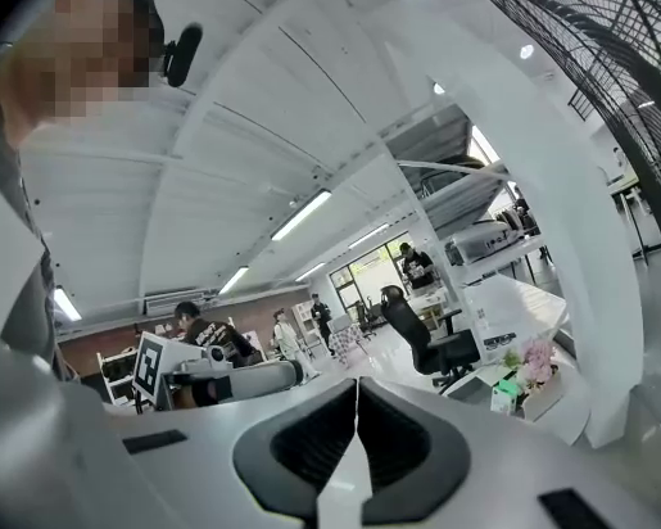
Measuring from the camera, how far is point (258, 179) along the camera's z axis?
239.5 cm

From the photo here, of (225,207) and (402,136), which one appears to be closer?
(402,136)

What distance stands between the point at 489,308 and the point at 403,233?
3477 millimetres

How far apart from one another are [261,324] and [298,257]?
1981 millimetres

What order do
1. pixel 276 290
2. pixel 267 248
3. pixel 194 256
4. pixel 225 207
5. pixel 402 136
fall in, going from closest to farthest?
pixel 402 136 < pixel 225 207 < pixel 194 256 < pixel 267 248 < pixel 276 290

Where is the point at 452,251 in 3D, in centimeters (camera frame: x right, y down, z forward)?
(118.6, -15.4, 166.4)

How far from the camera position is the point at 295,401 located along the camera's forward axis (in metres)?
0.075

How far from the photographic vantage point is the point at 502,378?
354mm

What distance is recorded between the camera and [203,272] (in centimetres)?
404.7

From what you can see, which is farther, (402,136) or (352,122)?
(352,122)

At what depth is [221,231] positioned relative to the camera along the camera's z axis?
307.1cm

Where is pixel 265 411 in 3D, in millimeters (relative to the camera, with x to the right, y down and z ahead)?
(-28, 57, 64)

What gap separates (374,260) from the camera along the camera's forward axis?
4.576 metres

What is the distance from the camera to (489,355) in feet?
2.222

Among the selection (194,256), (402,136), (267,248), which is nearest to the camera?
(402,136)

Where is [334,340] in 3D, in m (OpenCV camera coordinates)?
(0.049, 1.485, 3.590)

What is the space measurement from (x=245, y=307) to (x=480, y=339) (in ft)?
17.276

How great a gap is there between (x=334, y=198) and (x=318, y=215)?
1.753 feet

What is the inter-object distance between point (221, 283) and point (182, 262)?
1481 millimetres

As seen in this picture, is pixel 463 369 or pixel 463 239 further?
pixel 463 369

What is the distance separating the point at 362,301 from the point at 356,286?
393 millimetres

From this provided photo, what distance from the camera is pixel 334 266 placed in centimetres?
494.3

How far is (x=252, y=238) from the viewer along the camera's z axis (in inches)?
145.18
